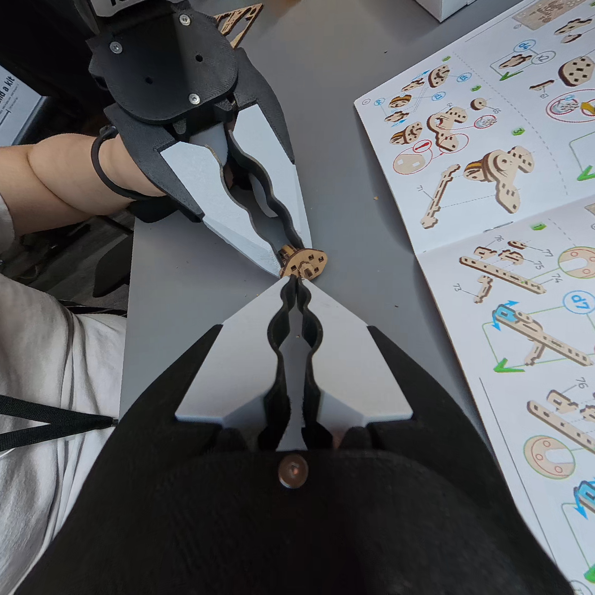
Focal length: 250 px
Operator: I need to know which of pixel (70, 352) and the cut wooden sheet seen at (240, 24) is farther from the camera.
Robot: the cut wooden sheet seen at (240, 24)
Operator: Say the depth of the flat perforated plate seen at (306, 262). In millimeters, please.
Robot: 157mm
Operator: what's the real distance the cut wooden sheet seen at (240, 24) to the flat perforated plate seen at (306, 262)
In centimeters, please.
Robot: 42.0cm
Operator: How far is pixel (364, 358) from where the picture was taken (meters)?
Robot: 0.081m
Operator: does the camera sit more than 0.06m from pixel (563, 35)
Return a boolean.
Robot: true
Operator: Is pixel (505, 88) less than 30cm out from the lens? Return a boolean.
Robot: true
